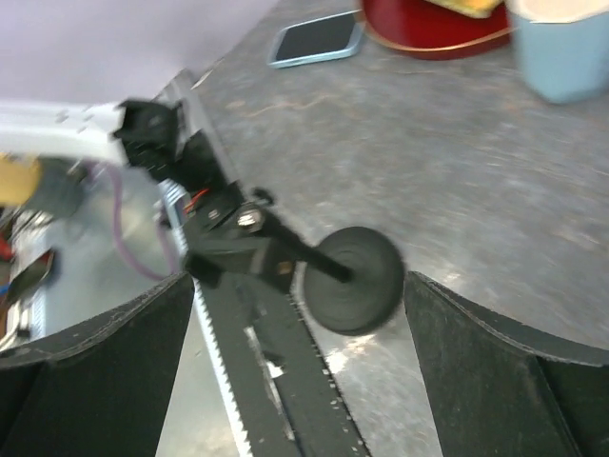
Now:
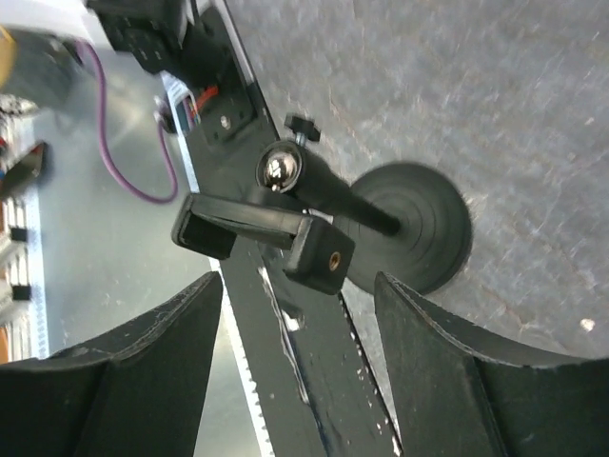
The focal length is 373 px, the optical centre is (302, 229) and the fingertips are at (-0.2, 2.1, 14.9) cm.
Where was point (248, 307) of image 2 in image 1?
[237, 363]
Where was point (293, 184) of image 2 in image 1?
[259, 227]
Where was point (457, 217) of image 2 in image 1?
[392, 261]
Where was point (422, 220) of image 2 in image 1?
[367, 266]
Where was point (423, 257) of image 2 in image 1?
[371, 296]
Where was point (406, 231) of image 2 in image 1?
[356, 277]
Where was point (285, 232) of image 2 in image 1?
[250, 249]
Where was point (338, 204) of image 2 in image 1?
[300, 252]
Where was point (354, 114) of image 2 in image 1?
[313, 198]
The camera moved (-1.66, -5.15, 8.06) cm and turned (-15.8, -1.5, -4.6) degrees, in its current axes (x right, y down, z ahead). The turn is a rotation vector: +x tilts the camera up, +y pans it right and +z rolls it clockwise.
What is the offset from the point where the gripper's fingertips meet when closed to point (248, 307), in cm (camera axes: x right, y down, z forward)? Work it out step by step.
In image 1: (237, 363)
Lens distortion: small
Without the rotation = (237, 363) rotated by (15.8, 1.5, 4.6) degrees = (244, 250)
Shift in y = 250 - 307 = -57 px
Pixels from centre = 250 - 229 = 21 px
Depth = (focal length * move down - pixels from centre * move ahead) / shift = (373 * (-5.15) - 21 * 8.06) / (-57) = (-1920.95 - 169.26) / (-57) = -2090.21 / (-57) = 36.7 cm
Right of the camera = (x - centre x) * depth / focal length = (248 - 302) * 36.7 / 373 = -5.3 cm
Down from the camera = (y - centre y) * depth / focal length = (307 - 229) * 36.7 / 373 = 7.7 cm
Offset = (right, down, depth) - fingertips = (-5.3, 7.7, 36.7) - (-0.2, 2.1, 14.9) = (-5.1, 5.6, 21.8) cm
Is that point where the fingertips would close? no
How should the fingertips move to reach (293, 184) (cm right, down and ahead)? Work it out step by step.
In image 1: (259, 227)
Lens distortion: small
Without the rotation = (259, 227) rotated by (15.8, 1.5, 4.6) degrees = (272, 118)
Shift in y = 118 - 184 = -66 px
Pixels from centre = 118 - 229 = -111 px
Depth = (focal length * move down - pixels from centre * move ahead) / shift = (373 * (-5.15) - (-111) * 8.06) / (-66) = (-1920.95 - (-894.66)) / (-66) = -1026.29 / (-66) = 15.5 cm
Right of the camera = (x - centre x) * depth / focal length = (293 - 302) * 15.5 / 373 = -0.4 cm
Down from the camera = (y - centre y) * depth / focal length = (184 - 229) * 15.5 / 373 = -1.9 cm
Offset = (right, down, depth) - fingertips = (-0.4, -1.9, 15.5) - (-0.2, 2.1, 14.9) = (-0.2, -4.0, 0.6) cm
Is that point where the fingertips would close? no
